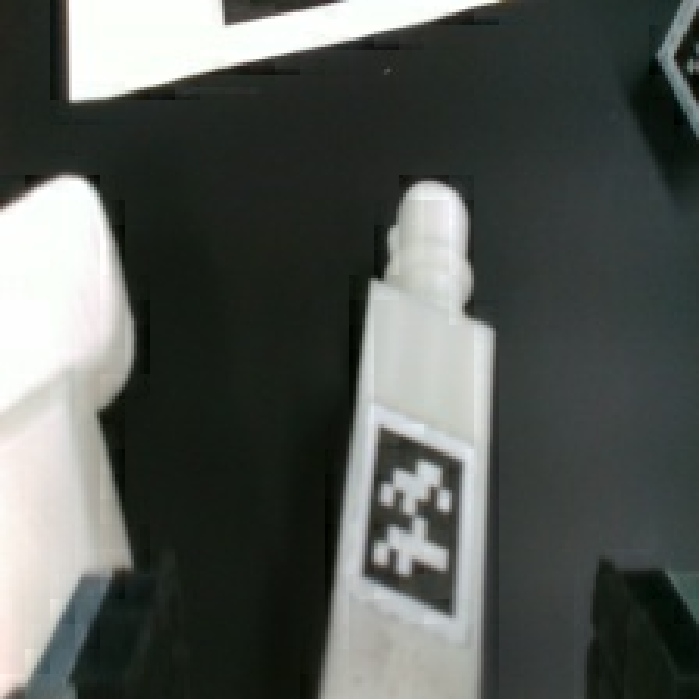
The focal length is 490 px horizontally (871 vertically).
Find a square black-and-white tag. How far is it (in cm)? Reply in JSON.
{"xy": [413, 541], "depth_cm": 10.5}
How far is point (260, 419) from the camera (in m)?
0.142
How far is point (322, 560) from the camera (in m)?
0.133
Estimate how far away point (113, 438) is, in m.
0.137
